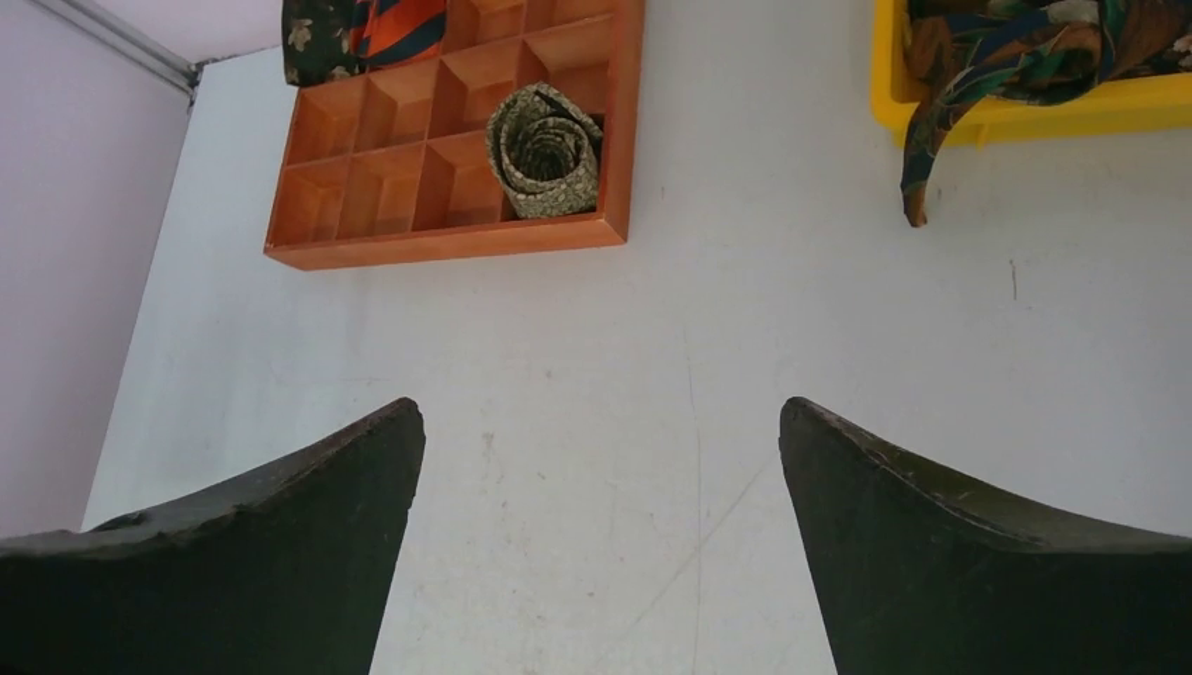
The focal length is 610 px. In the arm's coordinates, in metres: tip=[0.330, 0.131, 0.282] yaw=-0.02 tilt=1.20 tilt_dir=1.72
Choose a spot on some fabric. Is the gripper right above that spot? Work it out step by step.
Fabric: at (544, 139)
Spot straight below the gripper: (768, 473)
Offset right in the image ≈ -0.134 m
Offset up in the image ≈ 0.243 m
Image right, in the arm's axes = (cos(yaw), sin(yaw)) = (cos(-0.02), sin(-0.02)) = (1.000, -0.020)
Image up, in the arm's axes = (-sin(yaw), cos(yaw)) = (0.020, 1.000)
Move = offset right × image right + offset up × image up = -0.134 × (1.000, -0.020) + 0.243 × (0.020, 1.000) = (-0.129, 0.246) m
New position = tip + move = (0.330, 0.131) + (-0.129, 0.246) = (0.201, 0.377) m
Distance to move = √((-0.129)² + 0.246²) = 0.278 m
Lined up (within 0.02 m)? 0.278 ≥ 0.02, so no
